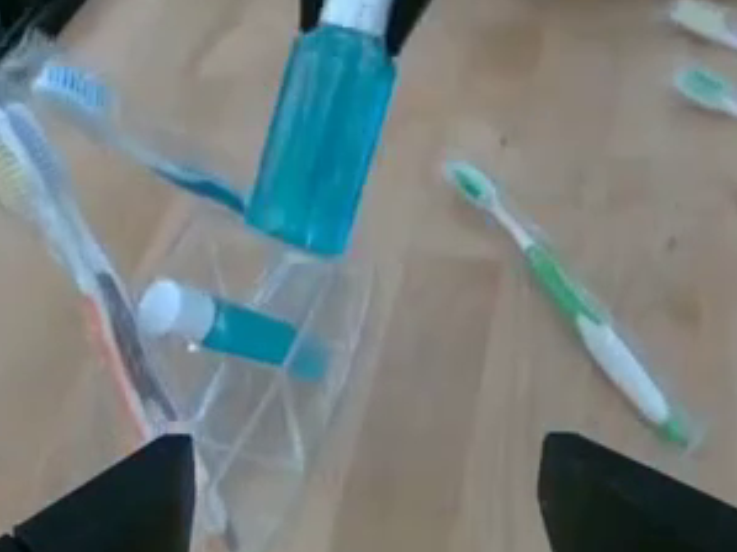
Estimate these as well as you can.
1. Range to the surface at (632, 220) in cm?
42.7
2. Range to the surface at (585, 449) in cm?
10.0
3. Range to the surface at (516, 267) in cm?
40.9
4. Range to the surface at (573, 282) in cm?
39.5
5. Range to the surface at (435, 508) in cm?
32.5
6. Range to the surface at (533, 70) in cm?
51.4
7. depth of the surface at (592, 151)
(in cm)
46.3
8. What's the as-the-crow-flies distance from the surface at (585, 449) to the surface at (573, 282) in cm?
30.4
